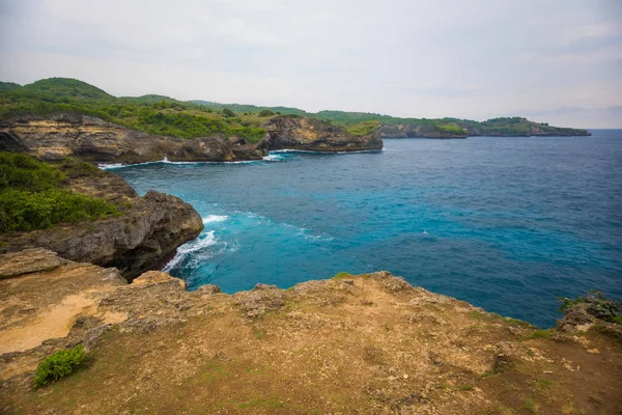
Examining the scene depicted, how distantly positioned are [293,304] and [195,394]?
6595 mm

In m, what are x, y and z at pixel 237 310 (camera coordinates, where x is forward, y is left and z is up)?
(14.88, 3.58, -5.06)

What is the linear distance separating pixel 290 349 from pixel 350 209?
3795 cm

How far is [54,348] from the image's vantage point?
40.1ft

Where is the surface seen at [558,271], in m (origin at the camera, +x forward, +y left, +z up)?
(28.61, -23.31, -6.01)

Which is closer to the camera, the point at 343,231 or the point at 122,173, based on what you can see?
the point at 343,231

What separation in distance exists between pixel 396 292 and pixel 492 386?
25.8ft

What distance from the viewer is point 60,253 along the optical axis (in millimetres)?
21109

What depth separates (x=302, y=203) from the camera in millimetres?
51500

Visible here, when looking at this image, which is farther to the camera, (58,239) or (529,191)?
(529,191)

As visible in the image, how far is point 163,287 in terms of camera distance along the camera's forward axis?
1761 centimetres

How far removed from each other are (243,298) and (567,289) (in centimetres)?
2716

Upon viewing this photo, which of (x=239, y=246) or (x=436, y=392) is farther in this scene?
(x=239, y=246)

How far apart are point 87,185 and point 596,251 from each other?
5352 centimetres

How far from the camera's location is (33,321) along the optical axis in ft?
46.3

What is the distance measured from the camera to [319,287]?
17.3 meters

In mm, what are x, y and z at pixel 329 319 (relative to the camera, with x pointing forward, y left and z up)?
(14258, -853, -5237)

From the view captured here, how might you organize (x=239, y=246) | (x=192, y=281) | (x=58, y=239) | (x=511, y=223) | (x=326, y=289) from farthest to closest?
(x=511, y=223) > (x=239, y=246) > (x=192, y=281) > (x=58, y=239) > (x=326, y=289)

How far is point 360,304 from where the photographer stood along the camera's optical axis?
15984 mm

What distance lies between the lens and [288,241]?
36156mm

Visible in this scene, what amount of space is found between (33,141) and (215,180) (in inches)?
1573

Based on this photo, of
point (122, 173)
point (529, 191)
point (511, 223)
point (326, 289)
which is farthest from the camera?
point (122, 173)

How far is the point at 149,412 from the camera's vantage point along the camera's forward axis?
9.09 metres
